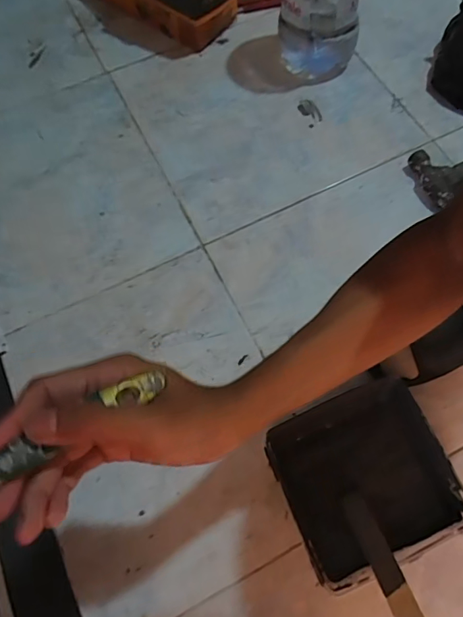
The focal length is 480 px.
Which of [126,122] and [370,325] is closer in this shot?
[370,325]

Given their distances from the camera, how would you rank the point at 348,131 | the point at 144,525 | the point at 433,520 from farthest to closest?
the point at 348,131 → the point at 144,525 → the point at 433,520

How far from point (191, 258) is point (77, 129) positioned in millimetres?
305

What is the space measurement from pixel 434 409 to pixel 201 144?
1.680ft

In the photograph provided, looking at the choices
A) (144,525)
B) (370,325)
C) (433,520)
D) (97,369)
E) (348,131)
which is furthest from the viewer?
(348,131)

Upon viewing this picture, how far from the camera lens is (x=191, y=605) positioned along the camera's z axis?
504 mm

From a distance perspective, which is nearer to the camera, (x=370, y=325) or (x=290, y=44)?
(x=370, y=325)

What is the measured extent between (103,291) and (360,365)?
0.411 meters

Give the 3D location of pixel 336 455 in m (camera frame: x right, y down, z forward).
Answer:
(0.119, 0.164, 0.525)

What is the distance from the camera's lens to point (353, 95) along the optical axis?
0.753 meters

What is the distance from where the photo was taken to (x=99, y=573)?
1.744 feet

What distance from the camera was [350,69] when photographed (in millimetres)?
769

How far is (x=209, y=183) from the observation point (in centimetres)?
71.6

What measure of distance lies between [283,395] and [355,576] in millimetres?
247

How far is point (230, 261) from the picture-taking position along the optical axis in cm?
66.5

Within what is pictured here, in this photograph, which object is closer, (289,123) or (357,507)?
(357,507)

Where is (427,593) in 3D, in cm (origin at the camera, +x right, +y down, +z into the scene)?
(20.3, 29.3, 47.4)

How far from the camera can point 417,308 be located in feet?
1.189

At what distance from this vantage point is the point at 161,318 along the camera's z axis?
0.641 metres

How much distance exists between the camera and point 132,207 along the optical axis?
71.4cm

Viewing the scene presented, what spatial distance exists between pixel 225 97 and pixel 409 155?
31.3cm

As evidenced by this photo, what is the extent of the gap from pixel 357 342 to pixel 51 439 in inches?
8.29

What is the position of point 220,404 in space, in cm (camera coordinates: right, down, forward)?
(-0.5, 6.2, 30.8)
